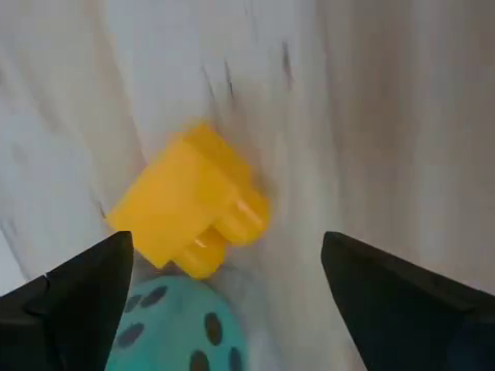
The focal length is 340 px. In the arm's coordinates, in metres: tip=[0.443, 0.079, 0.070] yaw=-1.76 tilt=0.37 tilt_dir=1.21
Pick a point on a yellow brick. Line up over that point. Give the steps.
Yellow brick: at (190, 201)
Where the gripper would land: (259, 204)
Gap right in the picture ≈ -0.029 m
Gap up in the picture ≈ 0.001 m
Picture right, in the arm's axes = (cos(yaw), sin(yaw)) = (cos(-1.76), sin(-1.76)) = (-0.188, -0.982)
Picture up, in the arm's axes = (-sin(yaw), cos(yaw)) = (0.982, -0.188)
Move = gap right × picture right + gap up × picture up = -0.029 × (-0.188, -0.982) + 0.001 × (0.982, -0.188) = (0.006, 0.028) m
Goal = tip + move = (0.443, 0.079) + (0.006, 0.028) = (0.449, 0.107) m
Distance to move = √(0.006² + 0.028²) = 0.029 m
Lined up to begin with (within 0.02 m)? 0.029 ≥ 0.02, so no
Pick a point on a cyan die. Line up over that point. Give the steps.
Cyan die: at (177, 319)
Where the gripper would land: (259, 204)
Gap right in the picture ≈ -0.039 m
Gap up in the picture ≈ -0.068 m
Picture right, in the arm's axes = (cos(yaw), sin(yaw)) = (cos(-1.76), sin(-1.76)) = (-0.188, -0.982)
Picture up, in the arm's axes = (-sin(yaw), cos(yaw)) = (0.982, -0.188)
Move = gap right × picture right + gap up × picture up = -0.039 × (-0.188, -0.982) + (-0.068) × (0.982, -0.188) = (-0.059, 0.051) m
Goal = tip + move = (0.443, 0.079) + (-0.059, 0.051) = (0.384, 0.130) m
Distance to move = √((-0.059)² + 0.051²) = 0.078 m
Lined up to begin with (within 0.02 m)? 0.078 ≥ 0.02, so no
